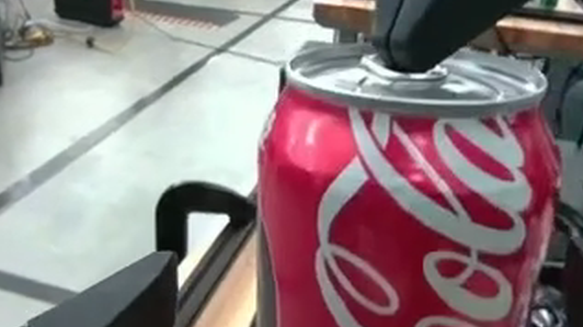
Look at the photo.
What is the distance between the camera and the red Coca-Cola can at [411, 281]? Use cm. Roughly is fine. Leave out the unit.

10

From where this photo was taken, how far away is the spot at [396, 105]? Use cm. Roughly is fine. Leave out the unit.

10

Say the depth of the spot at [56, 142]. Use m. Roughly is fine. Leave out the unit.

2.75

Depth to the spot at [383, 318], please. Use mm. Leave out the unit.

101

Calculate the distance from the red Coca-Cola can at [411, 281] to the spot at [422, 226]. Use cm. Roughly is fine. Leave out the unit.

1

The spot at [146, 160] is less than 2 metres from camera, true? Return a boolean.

False

